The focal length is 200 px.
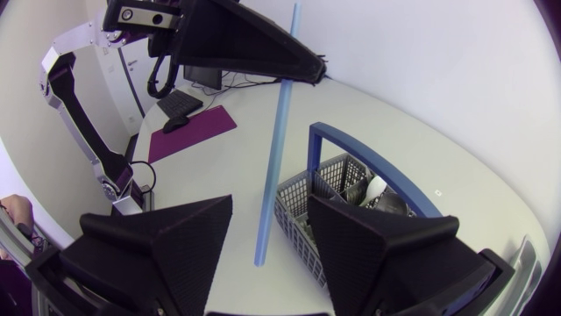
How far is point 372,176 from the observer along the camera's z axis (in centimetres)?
27.8

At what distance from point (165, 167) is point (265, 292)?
0.488 meters

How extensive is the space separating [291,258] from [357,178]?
17.9 cm

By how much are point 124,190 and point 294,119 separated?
563 millimetres

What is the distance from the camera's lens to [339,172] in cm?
33.7

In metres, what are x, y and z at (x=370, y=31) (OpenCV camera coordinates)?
(0.388, -0.463, 0.622)

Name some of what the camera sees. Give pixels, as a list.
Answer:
- basket (301, 197)

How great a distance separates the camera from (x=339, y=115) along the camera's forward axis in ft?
2.193

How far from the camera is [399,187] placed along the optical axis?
145 mm

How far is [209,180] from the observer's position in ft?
1.647

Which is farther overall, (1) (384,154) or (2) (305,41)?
(2) (305,41)

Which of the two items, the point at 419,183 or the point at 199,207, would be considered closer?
the point at 199,207

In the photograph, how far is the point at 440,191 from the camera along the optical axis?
34.3cm

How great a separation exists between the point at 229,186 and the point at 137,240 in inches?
17.57

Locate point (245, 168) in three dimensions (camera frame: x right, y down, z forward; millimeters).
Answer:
(-70, 55, 519)

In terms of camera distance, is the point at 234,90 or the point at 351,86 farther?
the point at 234,90

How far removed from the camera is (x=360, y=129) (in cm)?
58.5

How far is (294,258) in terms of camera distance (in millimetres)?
310
